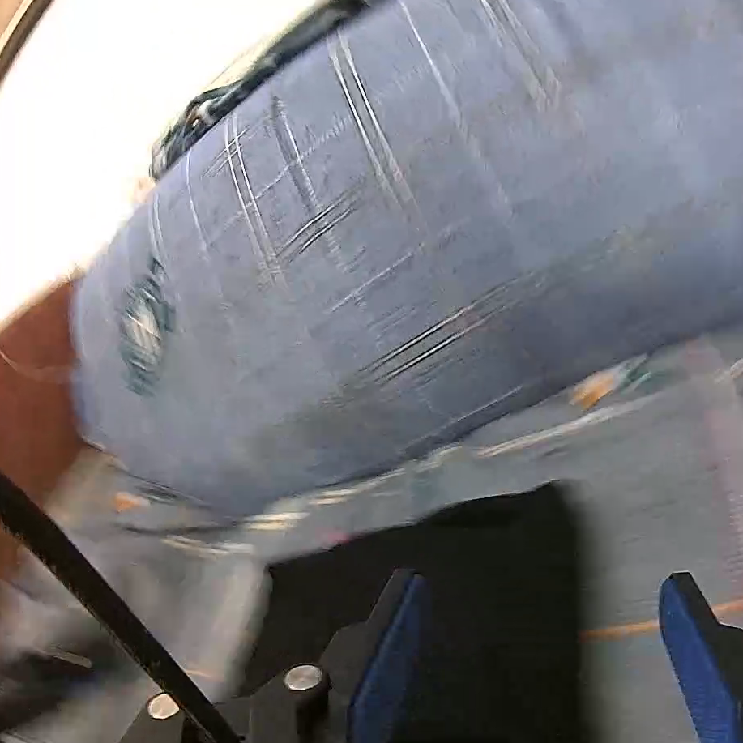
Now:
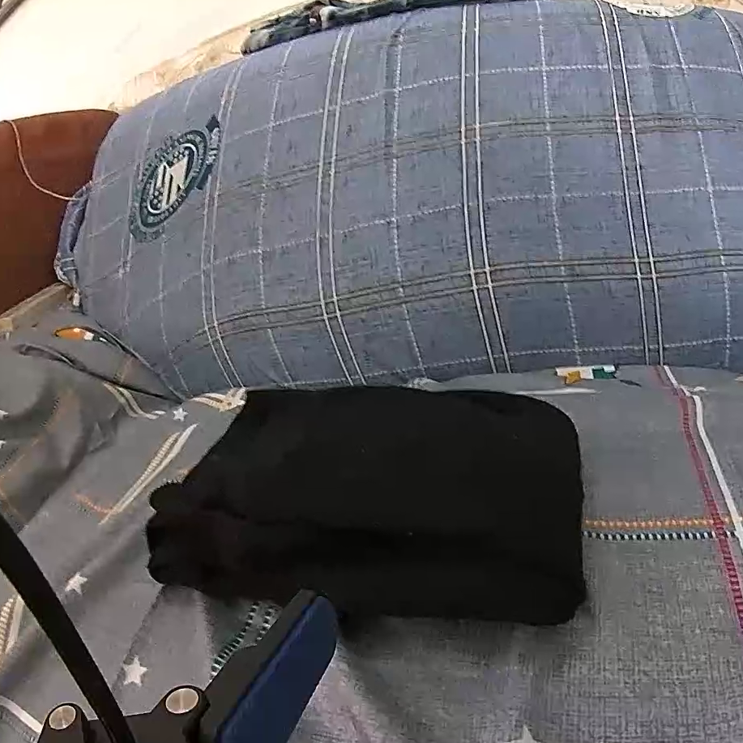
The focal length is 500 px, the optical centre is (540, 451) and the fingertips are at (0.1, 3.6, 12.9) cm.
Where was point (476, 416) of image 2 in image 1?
[475, 540]
